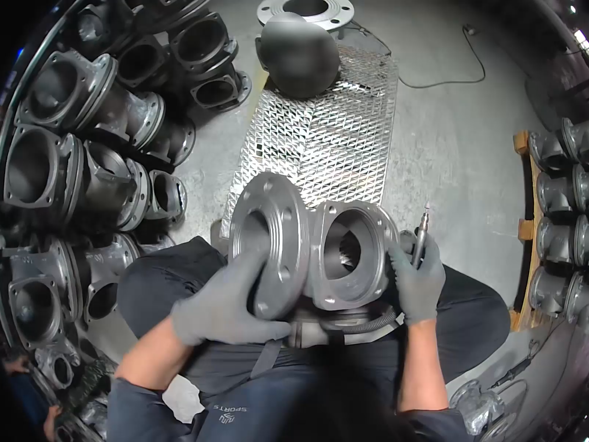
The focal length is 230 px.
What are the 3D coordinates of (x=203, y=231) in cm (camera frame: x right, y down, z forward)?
(-34.1, 3.7, 79.7)

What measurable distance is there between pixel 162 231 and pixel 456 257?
47.03 inches

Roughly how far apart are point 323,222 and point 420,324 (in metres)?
0.23

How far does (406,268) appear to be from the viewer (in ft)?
1.05

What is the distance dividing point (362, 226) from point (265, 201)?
0.561ft

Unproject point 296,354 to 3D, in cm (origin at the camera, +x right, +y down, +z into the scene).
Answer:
(-0.2, 26.3, 39.2)

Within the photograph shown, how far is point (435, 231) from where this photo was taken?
72.8 cm

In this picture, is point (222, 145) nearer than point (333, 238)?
No

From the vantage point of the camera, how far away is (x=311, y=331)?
764mm

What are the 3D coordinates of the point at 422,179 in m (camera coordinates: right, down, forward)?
(0.480, -0.160, 0.744)

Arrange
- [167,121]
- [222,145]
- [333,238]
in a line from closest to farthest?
[333,238] < [167,121] < [222,145]

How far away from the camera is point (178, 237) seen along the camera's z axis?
0.80 meters

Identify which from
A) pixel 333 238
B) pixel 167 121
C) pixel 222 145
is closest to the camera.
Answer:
pixel 333 238

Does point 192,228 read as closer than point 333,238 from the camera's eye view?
No

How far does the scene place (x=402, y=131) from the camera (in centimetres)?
75.6

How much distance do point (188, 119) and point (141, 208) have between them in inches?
17.46

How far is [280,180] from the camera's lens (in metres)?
0.29

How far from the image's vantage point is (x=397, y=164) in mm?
749

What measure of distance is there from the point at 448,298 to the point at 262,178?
0.43m

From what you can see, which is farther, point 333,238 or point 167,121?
point 167,121

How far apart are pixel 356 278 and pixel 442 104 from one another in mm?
946

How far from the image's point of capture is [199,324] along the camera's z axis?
243 mm

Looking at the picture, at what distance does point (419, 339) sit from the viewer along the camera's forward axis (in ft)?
0.91
